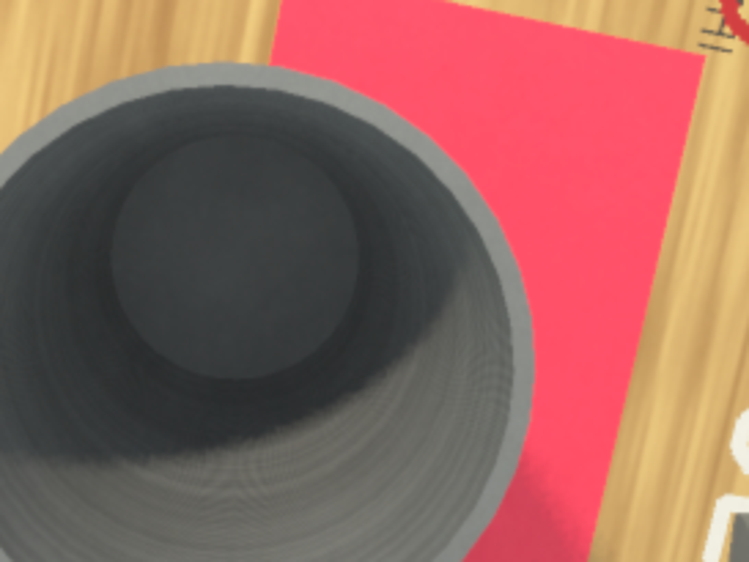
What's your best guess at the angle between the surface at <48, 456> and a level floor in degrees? 83 deg
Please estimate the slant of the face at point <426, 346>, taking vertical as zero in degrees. 7 deg
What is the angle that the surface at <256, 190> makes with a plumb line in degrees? 90 deg
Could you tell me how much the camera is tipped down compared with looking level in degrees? 79 deg
